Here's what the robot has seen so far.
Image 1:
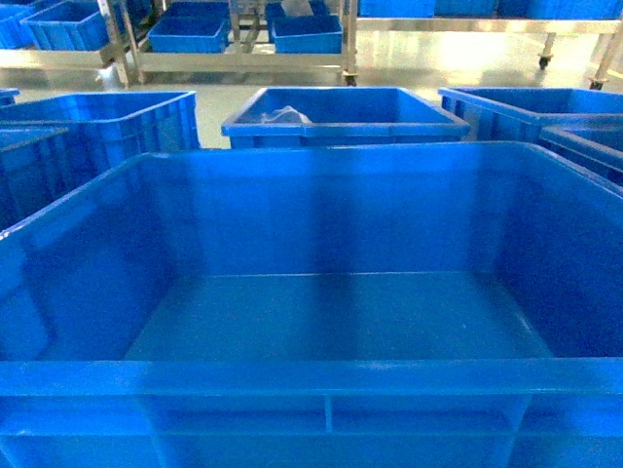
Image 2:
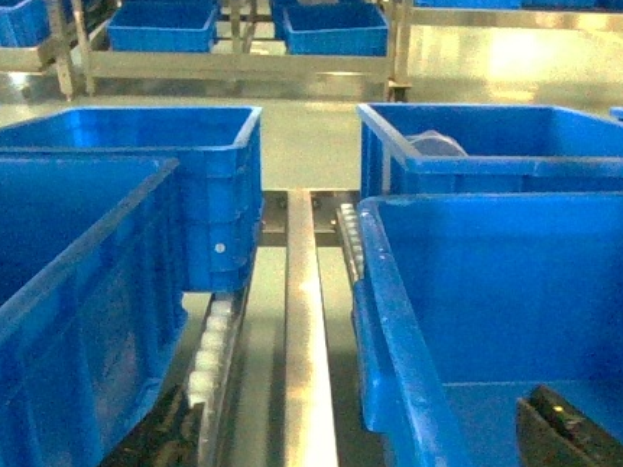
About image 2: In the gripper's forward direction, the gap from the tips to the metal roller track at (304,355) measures 358 millimeters.
